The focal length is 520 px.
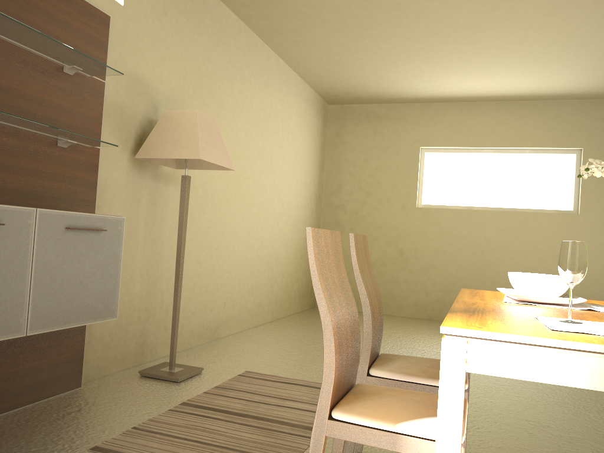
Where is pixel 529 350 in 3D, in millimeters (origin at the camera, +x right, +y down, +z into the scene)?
(524, 285, 1206)

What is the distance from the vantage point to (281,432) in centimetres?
263

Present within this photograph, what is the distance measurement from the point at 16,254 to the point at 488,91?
589 cm

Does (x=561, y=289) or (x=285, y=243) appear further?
(x=285, y=243)

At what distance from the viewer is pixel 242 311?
5.32 meters

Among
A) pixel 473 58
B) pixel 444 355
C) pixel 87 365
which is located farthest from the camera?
pixel 473 58

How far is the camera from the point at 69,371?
3.04 meters

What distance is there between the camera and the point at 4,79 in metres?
2.52

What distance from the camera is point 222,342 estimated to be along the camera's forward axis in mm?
4715

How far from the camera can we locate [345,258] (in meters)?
7.56

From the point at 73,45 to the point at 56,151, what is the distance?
2.01 ft

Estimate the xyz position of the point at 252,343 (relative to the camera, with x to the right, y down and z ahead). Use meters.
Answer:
(-0.45, 1.07, 4.77)

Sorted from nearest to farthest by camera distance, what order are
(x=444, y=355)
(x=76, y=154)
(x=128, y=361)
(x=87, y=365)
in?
(x=444, y=355) → (x=76, y=154) → (x=87, y=365) → (x=128, y=361)

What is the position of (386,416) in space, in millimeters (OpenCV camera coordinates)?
(249, 557, 1537)

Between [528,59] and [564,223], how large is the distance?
2.33 meters

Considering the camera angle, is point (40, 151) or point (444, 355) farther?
point (40, 151)

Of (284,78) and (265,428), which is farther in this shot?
(284,78)

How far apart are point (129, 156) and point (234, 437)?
6.45ft

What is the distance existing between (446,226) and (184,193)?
4.51 metres

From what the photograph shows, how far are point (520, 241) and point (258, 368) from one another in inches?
173

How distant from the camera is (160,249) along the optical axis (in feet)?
12.8

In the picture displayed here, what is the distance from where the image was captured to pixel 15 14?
256 centimetres

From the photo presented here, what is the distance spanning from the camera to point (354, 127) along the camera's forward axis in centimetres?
760
